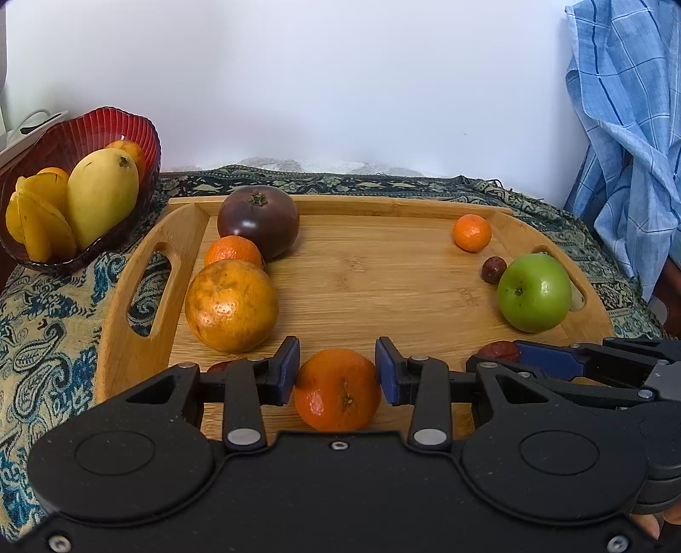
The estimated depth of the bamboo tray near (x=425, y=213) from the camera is 32cm.
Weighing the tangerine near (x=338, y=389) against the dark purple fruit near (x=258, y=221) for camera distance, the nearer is the tangerine.
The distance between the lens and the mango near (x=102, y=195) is 21cm.
